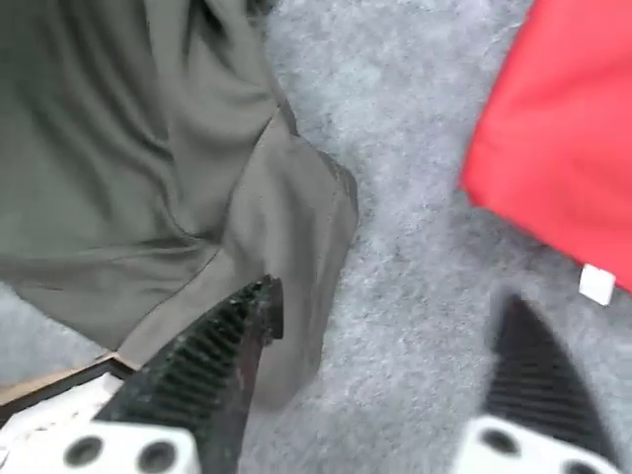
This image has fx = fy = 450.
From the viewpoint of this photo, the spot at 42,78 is 17.4cm away.
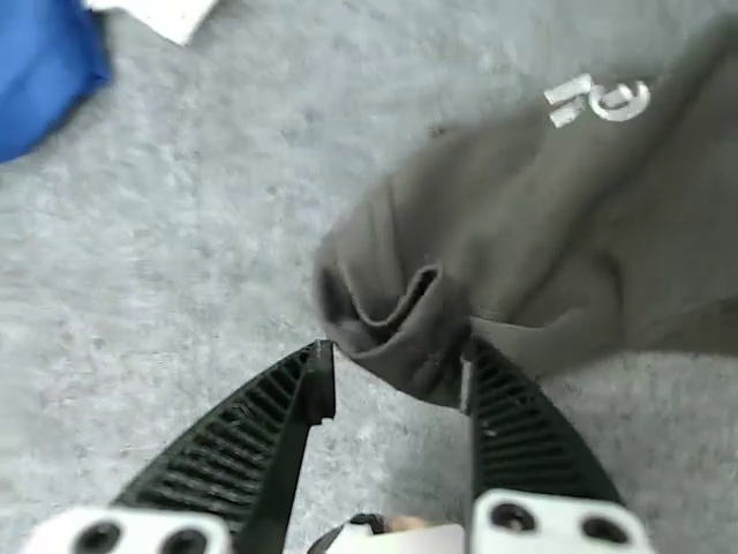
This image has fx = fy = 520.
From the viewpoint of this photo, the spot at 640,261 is 16.3cm away.
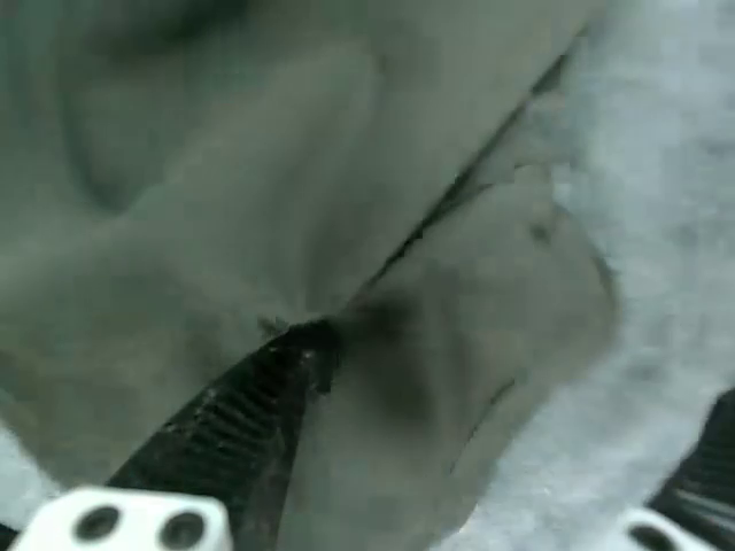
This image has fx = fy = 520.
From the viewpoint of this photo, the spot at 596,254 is 11.1cm away.
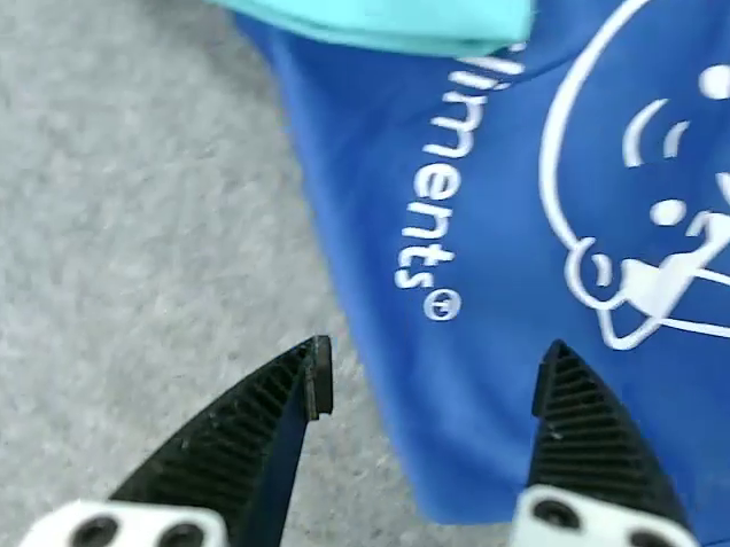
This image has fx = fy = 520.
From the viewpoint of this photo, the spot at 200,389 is 20.7cm away.
